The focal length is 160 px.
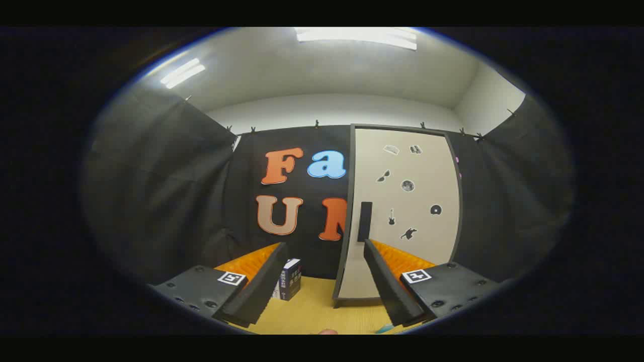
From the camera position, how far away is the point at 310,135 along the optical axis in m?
1.236

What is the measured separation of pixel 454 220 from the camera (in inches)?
17.84

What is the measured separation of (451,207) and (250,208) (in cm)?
114.6

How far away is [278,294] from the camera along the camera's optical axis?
53.6 centimetres

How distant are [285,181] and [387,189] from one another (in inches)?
29.28

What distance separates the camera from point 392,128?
0.604 metres

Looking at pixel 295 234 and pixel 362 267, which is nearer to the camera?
pixel 362 267

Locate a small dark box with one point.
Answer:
(290, 279)

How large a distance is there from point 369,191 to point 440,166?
0.317 meters

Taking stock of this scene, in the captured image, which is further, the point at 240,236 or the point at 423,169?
the point at 240,236

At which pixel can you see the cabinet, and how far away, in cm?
[402, 201], 51.3 cm

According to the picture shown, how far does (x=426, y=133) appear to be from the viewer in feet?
1.893

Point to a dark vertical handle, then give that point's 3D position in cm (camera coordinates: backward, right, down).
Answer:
(365, 221), at (-50.5, 12.7, 12.6)

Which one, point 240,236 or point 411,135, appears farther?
point 240,236

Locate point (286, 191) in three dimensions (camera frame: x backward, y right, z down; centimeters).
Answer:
(-106.6, -25.8, 3.2)

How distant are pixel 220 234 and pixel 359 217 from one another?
3.053ft

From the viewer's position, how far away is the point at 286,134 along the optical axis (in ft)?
4.200

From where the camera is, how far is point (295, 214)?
100.8 centimetres

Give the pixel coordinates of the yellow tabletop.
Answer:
(312,311)

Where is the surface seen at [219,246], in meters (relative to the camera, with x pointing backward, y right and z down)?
(-0.858, -0.698, 0.443)
